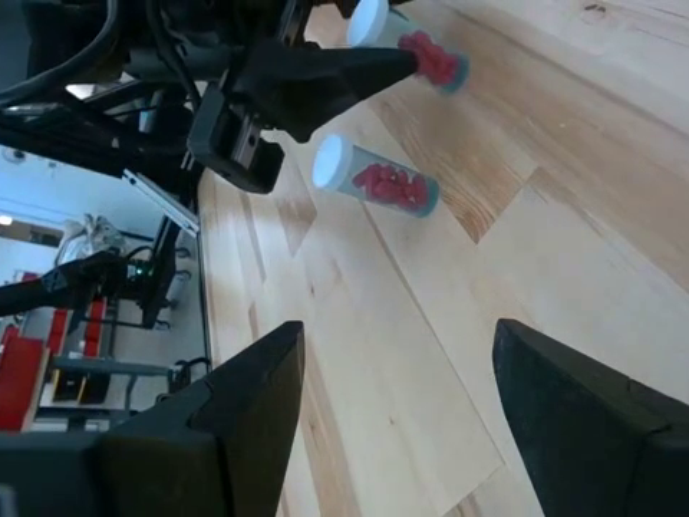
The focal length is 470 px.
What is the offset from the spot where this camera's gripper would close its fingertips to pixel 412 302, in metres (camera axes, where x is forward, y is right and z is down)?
(0.125, 0.022, 0.003)

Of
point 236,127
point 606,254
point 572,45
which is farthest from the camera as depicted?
point 236,127

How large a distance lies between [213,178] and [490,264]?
1.837 feet

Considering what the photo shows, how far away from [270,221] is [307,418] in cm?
19.8

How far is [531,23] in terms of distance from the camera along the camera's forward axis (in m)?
0.204

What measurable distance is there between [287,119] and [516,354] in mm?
186

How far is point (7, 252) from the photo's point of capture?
361.5 centimetres

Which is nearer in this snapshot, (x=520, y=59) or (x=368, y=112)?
(x=520, y=59)

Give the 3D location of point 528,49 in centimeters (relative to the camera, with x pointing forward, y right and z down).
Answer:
(20.2, 8.1, -9.2)

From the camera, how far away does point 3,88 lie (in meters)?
0.228

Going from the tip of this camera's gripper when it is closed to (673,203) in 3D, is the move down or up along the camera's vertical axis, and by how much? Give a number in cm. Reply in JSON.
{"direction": "up", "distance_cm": 3.6}

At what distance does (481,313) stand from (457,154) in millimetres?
83

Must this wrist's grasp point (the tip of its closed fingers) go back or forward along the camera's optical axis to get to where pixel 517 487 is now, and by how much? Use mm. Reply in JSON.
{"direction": "forward", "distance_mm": 53}

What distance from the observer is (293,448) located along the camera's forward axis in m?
0.307

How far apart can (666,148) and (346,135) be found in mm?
225

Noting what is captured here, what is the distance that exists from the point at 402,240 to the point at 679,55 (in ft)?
0.468

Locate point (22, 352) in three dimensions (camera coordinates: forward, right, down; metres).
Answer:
(2.186, -1.516, 0.443)

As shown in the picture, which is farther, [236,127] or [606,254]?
[236,127]

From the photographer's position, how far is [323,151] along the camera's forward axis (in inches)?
8.49

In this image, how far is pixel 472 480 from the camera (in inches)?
7.05

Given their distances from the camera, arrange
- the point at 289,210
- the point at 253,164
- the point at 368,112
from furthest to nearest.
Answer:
1. the point at 289,210
2. the point at 368,112
3. the point at 253,164

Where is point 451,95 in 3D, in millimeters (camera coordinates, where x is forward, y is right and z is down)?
(242, 56, -85)

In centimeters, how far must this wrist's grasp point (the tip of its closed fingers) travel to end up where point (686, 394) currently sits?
8.5

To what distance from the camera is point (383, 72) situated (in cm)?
21.4

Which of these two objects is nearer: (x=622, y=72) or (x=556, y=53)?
(x=622, y=72)

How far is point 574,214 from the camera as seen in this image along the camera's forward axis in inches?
6.51

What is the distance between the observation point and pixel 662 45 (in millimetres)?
151
